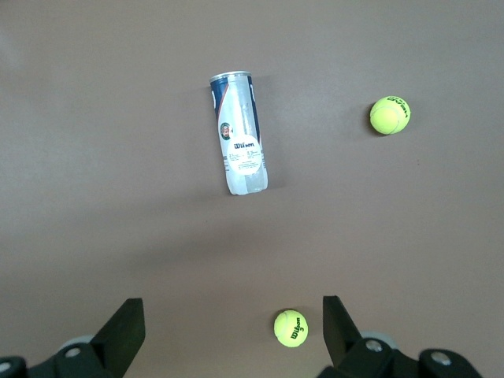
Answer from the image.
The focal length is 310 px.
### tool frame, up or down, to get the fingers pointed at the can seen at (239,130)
It's up.

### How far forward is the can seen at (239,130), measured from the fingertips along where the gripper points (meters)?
The can seen at (239,130) is 0.375 m ahead.

